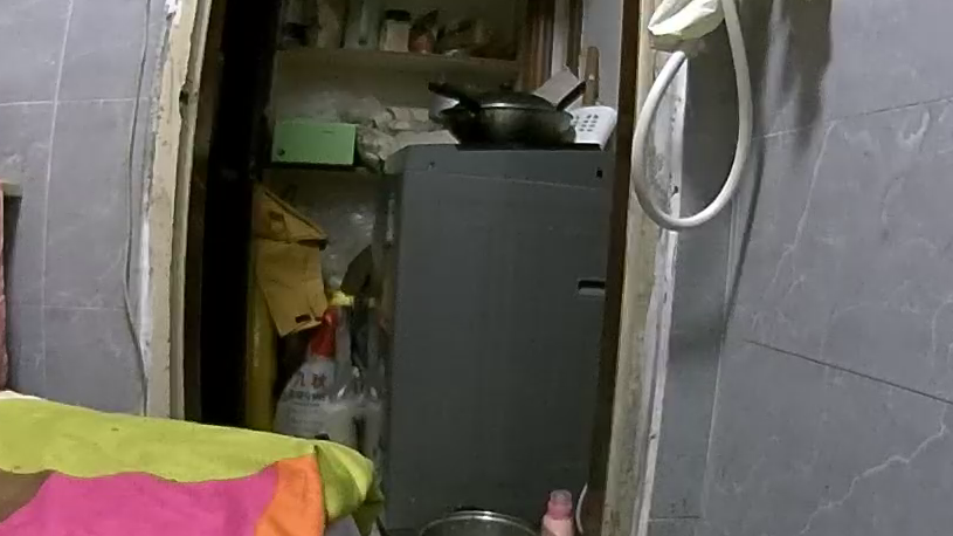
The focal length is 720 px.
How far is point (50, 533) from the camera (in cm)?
32.9
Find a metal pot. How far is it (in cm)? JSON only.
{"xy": [482, 115], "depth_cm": 152.1}
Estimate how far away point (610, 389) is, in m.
1.127
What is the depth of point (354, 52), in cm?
205.0
